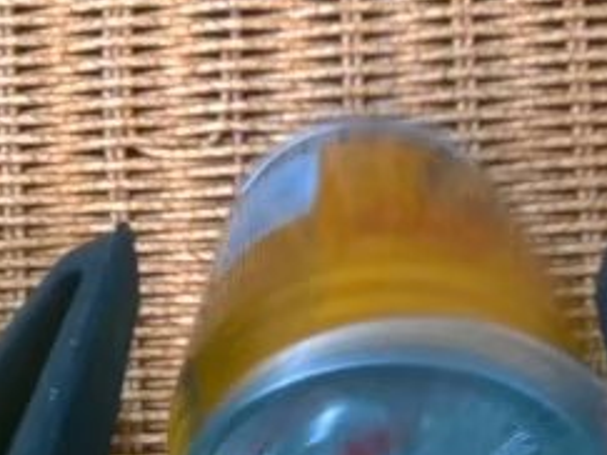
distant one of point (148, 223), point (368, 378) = point (148, 223)
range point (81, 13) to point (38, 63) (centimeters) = 1.7
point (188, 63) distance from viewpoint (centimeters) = 21.2
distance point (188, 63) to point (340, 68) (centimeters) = 3.9
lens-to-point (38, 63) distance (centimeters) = 21.4
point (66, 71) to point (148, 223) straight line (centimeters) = 4.5
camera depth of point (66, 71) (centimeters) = 21.4
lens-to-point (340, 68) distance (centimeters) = 20.9
